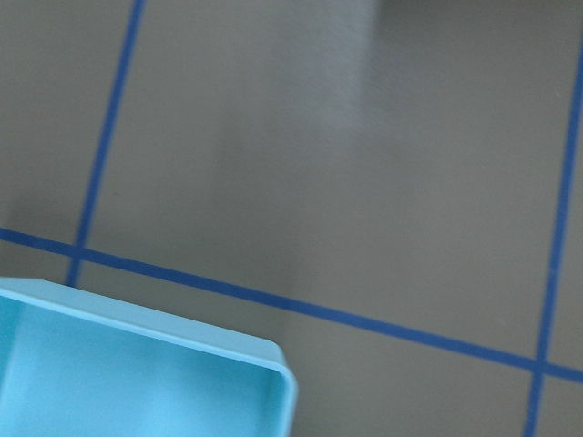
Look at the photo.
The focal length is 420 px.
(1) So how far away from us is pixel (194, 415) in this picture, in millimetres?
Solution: 363 mm
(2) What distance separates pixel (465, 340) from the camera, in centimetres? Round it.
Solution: 37 cm
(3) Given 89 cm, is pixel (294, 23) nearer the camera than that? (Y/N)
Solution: Y
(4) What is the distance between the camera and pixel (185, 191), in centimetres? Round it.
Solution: 38 cm
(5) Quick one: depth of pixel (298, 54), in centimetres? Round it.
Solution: 39 cm
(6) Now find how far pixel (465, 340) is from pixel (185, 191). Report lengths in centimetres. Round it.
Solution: 28 cm
